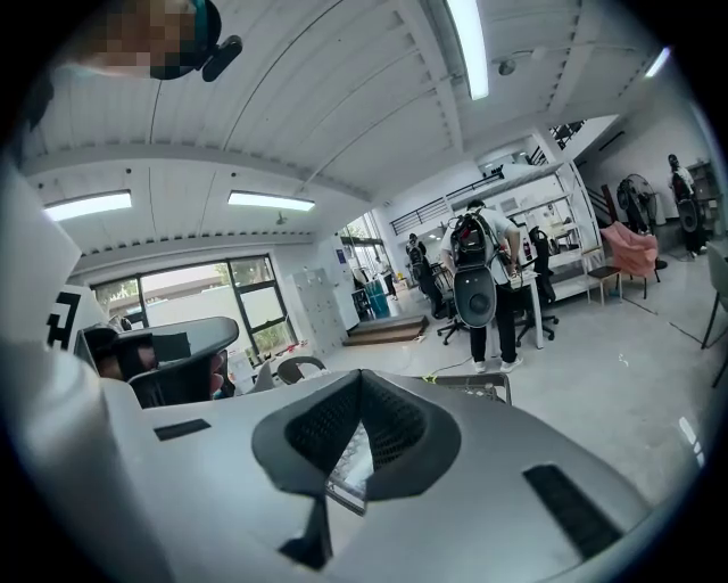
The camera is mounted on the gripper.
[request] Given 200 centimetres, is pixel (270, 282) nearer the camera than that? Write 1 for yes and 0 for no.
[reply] 0
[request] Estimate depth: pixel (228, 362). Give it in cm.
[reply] Approx. 190.5 centimetres
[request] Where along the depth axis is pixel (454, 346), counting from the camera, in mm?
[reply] Approx. 1964 millimetres
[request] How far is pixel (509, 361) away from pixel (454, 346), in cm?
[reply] Approx. 82.4 centimetres
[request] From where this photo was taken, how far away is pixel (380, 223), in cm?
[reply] Approx. 537.0 centimetres
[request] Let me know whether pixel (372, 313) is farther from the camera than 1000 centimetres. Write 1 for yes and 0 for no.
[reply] 0
